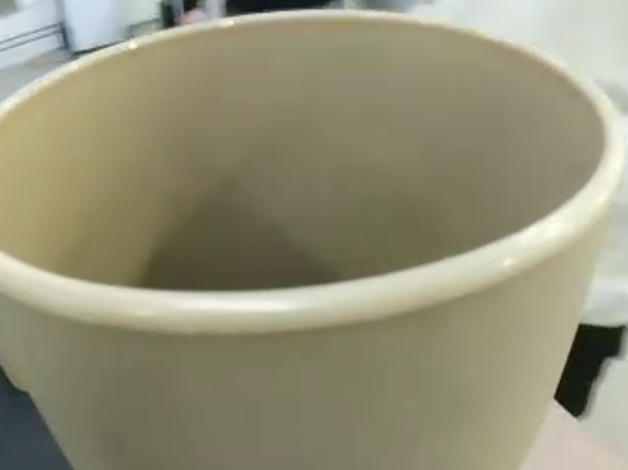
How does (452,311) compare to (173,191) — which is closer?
(452,311)

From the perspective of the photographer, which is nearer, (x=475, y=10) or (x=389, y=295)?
(x=389, y=295)

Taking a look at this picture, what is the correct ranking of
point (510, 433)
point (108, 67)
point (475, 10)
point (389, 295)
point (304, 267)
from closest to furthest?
point (389, 295)
point (510, 433)
point (108, 67)
point (304, 267)
point (475, 10)

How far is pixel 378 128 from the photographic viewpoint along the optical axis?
0.114m

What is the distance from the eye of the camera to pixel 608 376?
1608 mm

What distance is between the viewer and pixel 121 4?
412.6 centimetres

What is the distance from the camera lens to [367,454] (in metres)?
0.061

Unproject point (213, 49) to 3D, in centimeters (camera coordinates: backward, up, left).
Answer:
(-10.9, 3.1, 1.7)

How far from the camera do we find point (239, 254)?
0.126 m

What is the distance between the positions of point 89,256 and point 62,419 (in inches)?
1.59

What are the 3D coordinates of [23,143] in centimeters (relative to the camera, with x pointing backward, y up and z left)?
(-8.7, 1.3, 4.0)

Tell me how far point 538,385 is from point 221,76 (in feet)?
0.237

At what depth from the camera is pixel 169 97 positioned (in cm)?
10.8

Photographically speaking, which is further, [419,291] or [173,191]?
[173,191]

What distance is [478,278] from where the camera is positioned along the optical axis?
53mm

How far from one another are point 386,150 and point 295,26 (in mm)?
26

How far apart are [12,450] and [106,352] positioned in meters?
0.489

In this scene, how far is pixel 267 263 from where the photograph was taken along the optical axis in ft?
0.420

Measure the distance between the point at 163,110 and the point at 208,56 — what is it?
0.012 metres

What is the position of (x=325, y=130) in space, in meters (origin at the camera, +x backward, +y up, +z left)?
(-0.117, 0.018, -0.002)

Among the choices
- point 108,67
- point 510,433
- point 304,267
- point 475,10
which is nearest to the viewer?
point 510,433

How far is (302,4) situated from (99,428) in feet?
7.605

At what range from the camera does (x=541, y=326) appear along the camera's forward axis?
0.061 meters
